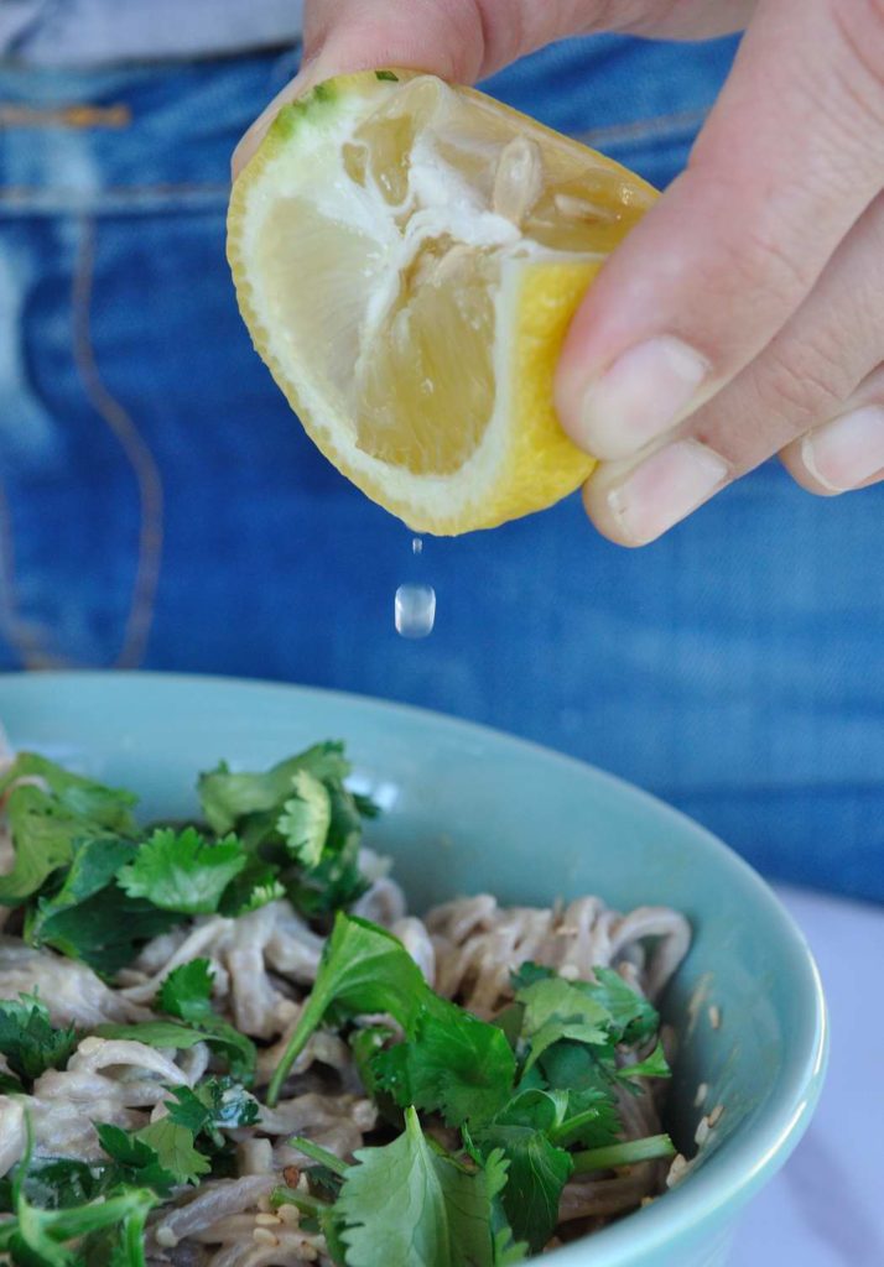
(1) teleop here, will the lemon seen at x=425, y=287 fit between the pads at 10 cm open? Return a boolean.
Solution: True
